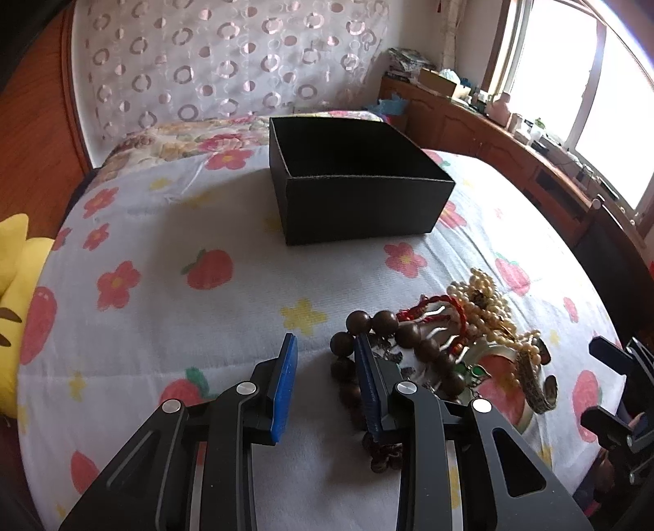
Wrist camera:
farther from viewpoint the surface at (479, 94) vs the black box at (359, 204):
the surface at (479, 94)
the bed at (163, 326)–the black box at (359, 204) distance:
0.15 metres
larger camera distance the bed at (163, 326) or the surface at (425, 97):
the surface at (425, 97)
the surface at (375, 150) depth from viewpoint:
0.24 metres
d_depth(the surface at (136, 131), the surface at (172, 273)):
1.10 metres
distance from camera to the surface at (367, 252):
0.19 metres
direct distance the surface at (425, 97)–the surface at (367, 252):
1.84 metres
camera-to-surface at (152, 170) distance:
0.23 metres
